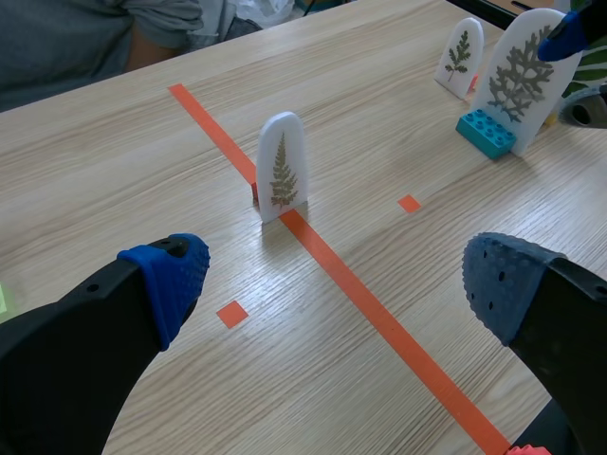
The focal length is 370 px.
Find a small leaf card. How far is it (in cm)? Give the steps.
Position in the image: (462, 56)
Edges: (449, 90), (477, 20)
Size in the image = sqrt((477 - 449)**2 + (90 - 20)**2) = 75 px
Real size ~ 9.5 cm
Depth = focal length * real size / size in the image = 370 * 9.5 / 75 = 46.9 cm
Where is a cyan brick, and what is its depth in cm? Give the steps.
Position in the image: (487, 131)
Edges: (463, 115), (508, 152)
Size in the image = sqrt((508 - 463)**2 + (152 - 115)**2) = 58 px
Real size ~ 7.0 cm
Depth = focal length * real size / size in the image = 370 * 7.0 / 58 = 44.7 cm
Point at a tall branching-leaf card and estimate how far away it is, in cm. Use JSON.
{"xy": [521, 78], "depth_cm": 41.0}
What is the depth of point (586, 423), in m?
0.075
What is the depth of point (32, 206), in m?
0.377
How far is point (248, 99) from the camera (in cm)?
49.5
